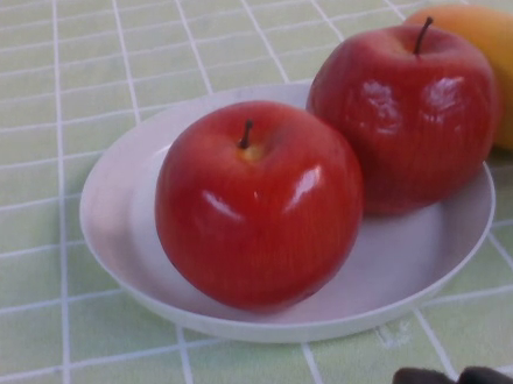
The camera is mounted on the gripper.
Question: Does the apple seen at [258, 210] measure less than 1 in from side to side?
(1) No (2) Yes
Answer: (1) No

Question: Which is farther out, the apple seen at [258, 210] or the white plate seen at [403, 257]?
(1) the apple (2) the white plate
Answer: (2) the white plate

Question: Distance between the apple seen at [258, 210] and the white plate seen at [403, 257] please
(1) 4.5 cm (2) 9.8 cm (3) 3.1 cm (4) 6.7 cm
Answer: (2) 9.8 cm

